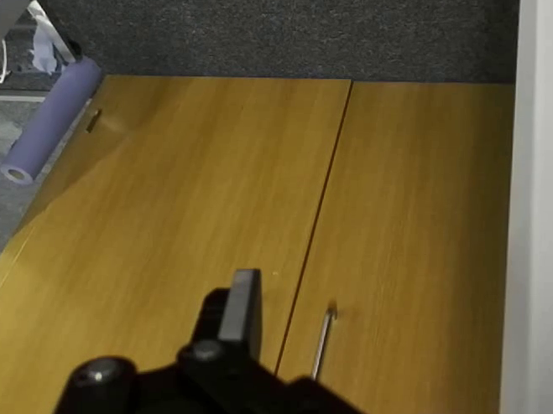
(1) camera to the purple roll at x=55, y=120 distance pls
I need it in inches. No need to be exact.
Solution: 76
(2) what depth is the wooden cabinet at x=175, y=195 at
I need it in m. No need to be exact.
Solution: 1.69
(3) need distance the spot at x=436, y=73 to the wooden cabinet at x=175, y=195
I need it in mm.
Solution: 849
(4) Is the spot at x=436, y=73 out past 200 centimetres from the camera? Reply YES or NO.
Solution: NO
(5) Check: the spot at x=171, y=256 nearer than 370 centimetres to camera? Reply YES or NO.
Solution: YES
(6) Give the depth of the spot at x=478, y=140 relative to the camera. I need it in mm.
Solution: 1555
